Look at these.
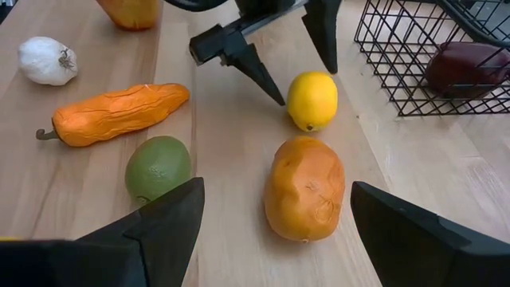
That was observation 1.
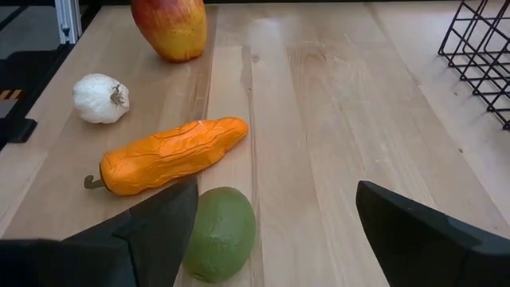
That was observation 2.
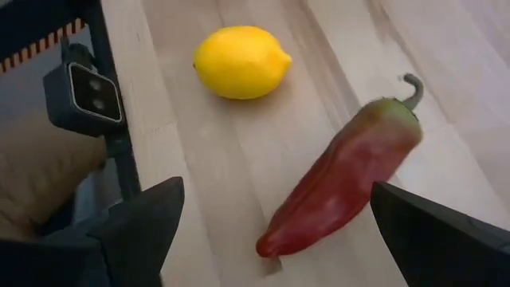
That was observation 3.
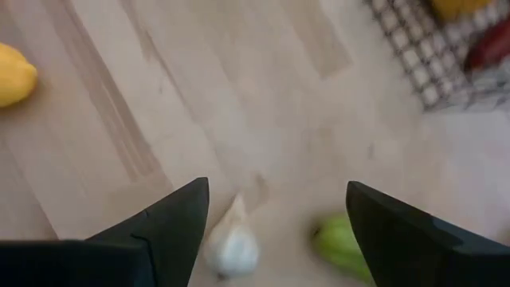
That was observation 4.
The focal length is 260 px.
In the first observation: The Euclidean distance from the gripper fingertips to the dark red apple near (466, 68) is 322 mm.
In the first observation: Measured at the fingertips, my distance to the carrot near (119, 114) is 185 mm.
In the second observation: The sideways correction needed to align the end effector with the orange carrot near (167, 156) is 80 mm to the left.
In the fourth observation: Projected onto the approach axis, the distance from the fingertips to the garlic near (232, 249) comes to 66 mm.
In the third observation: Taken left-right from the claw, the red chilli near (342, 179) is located 39 mm to the right.
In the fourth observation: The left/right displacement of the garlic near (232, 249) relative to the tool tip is 31 mm to the left.
